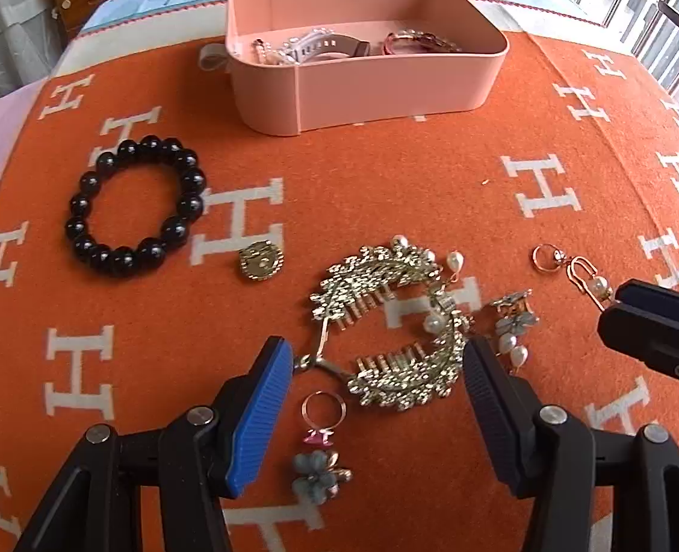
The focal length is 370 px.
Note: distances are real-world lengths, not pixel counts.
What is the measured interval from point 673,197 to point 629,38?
629 millimetres

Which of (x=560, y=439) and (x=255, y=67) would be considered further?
(x=255, y=67)

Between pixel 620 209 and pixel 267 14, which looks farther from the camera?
pixel 267 14

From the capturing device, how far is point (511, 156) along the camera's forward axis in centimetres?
20.2

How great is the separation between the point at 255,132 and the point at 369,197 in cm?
8.1

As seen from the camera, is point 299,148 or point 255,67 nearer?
point 255,67

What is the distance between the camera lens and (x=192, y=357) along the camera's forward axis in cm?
15.1

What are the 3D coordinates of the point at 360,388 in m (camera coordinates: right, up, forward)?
(0.008, -0.046, 0.145)

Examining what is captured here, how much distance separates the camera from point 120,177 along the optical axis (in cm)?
18.9

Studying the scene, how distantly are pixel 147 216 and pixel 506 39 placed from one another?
0.800 ft

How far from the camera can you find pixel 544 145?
0.21m

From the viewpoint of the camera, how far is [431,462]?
135 mm

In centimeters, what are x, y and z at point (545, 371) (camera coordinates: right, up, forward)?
(9.4, -4.7, 14.9)

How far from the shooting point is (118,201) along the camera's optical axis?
18.2cm

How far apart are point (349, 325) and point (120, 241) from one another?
0.13 meters

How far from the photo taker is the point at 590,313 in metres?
0.16

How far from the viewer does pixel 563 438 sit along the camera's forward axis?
6.5 centimetres

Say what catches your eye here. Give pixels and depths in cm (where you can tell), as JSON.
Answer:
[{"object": "ring", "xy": [318, 438]}, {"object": "black bead bracelet", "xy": [135, 203]}, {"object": "pearl flower earring", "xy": [515, 330], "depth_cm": 15.4}, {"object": "pink box", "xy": [388, 89], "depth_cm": 18.8}, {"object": "gold rhinestone hair comb", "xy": [388, 320], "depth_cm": 16.0}, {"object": "small gold pendant", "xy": [262, 260], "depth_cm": 16.6}]
